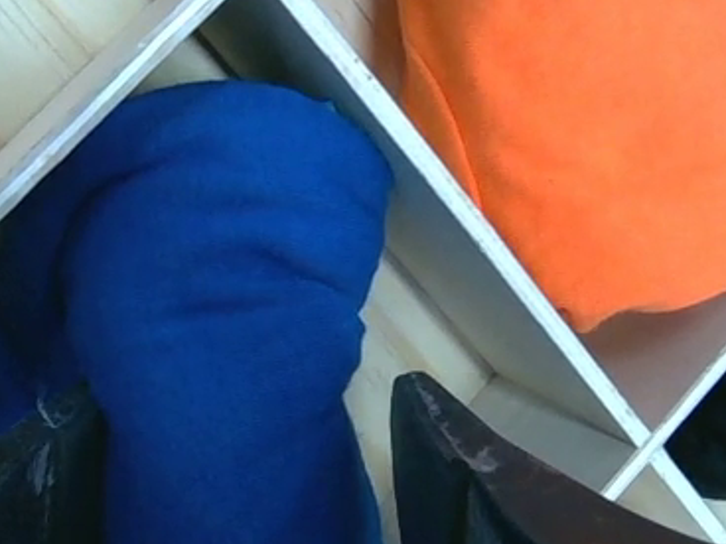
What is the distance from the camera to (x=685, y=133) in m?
0.14

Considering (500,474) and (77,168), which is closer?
(500,474)

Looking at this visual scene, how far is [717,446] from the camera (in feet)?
0.55

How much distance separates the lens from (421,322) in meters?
0.18

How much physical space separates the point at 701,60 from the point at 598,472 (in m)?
0.07

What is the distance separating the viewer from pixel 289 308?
11.8 centimetres

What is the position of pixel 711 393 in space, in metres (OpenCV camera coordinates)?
(0.066, 0.023, 0.168)

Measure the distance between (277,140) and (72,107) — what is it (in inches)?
1.10

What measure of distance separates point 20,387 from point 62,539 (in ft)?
0.12

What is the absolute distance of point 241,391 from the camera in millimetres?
116

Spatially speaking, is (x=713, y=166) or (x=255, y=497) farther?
(x=713, y=166)

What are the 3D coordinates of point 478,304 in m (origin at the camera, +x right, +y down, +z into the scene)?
(0.021, 0.006, 0.158)

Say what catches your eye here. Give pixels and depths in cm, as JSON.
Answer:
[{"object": "royal blue underwear", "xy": [210, 377], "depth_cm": 11.4}, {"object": "bright orange underwear", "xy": [624, 42], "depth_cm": 13.9}]

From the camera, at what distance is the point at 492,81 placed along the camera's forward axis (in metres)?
0.14

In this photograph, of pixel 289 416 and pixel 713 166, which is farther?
pixel 713 166

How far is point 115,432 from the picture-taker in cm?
11.6

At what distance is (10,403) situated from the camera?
132 millimetres
